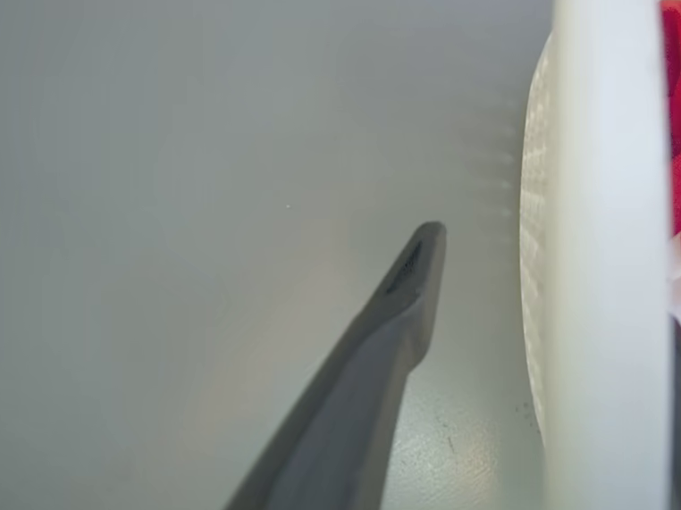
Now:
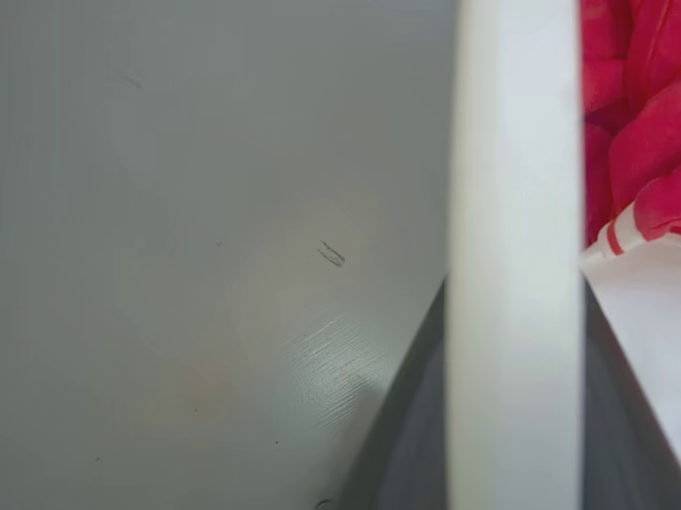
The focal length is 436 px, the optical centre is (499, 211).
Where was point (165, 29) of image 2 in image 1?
[124, 76]
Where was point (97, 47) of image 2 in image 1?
[20, 99]
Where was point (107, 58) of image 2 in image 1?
[32, 116]
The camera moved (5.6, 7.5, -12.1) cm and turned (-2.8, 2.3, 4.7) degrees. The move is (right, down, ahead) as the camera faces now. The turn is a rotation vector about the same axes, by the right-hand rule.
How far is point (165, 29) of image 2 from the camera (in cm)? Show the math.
In image 1: (124, 76)
Lens distortion: too large to triangulate
Depth by eye: about 30.1 cm
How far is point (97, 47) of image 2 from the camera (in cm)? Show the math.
In image 1: (20, 99)
Lens distortion: too large to triangulate
Depth by eye: about 29.4 cm
